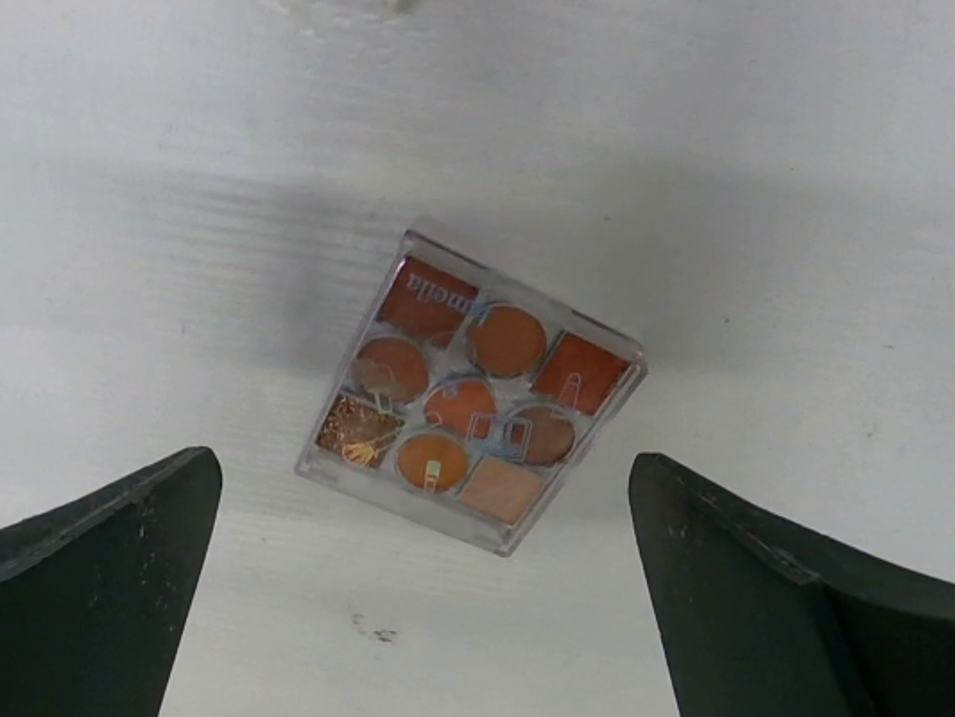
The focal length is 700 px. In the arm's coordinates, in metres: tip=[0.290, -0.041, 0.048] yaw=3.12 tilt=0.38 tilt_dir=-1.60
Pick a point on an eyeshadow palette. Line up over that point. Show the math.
Eyeshadow palette: pixel (475, 386)
Where the gripper would land: (428, 390)
Offset right in the image ≈ 0.012 m
Offset up in the image ≈ 0.002 m
Image right, in the arm's axes = (cos(yaw), sin(yaw)) = (cos(3.12), sin(3.12)) = (-1.000, 0.022)
Image up, in the arm's axes = (-sin(yaw), cos(yaw)) = (-0.022, -1.000)
Move = offset right × image right + offset up × image up = 0.012 × (-1.000, 0.022) + 0.002 × (-0.022, -1.000) = (-0.012, -0.002) m
Goal = tip + move = (0.290, -0.041) + (-0.012, -0.002) = (0.278, -0.043) m
Length of the move = √((-0.012)² + (-0.002)²) = 0.012 m
Lined up before the move (within 0.02 m)? 0.012 < 0.02, so yes
